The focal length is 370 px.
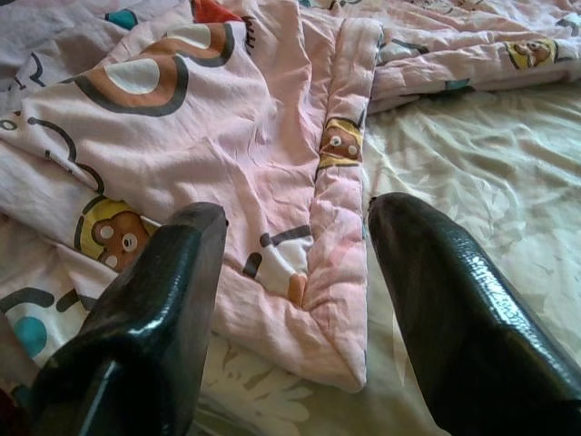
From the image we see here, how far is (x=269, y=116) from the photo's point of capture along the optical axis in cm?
35.1

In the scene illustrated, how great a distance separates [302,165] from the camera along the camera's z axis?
333 millimetres

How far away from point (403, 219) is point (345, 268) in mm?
182

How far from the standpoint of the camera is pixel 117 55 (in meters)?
0.330

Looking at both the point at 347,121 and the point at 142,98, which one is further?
the point at 347,121

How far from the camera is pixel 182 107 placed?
0.305m

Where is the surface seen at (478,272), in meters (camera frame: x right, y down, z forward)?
(0.032, 0.010, 0.061)

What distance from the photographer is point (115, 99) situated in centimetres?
28.1

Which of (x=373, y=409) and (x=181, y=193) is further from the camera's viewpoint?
(x=181, y=193)

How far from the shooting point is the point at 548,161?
1.280 ft

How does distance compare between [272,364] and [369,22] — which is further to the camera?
[369,22]

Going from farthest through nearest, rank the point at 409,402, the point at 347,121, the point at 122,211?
the point at 347,121 > the point at 122,211 > the point at 409,402

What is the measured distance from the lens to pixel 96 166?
0.853 feet

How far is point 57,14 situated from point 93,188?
0.232m

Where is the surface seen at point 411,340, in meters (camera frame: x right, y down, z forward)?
(0.027, 0.028, 0.080)

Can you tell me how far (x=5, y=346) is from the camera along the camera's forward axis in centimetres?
25.4

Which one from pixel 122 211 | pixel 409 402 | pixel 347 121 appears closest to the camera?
pixel 409 402

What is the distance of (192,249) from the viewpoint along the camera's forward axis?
0.069 m

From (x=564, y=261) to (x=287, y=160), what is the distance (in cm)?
25.1

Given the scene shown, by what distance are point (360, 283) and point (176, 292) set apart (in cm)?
21.1

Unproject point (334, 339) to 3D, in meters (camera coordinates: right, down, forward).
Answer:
(0.028, 0.079, 0.227)

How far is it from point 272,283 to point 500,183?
0.853ft
